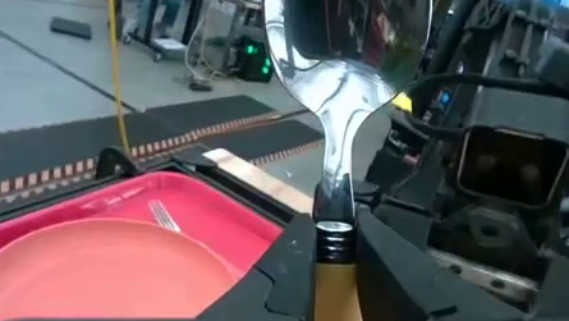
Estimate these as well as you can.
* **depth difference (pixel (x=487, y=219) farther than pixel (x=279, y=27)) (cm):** 8
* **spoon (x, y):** (x=347, y=74)
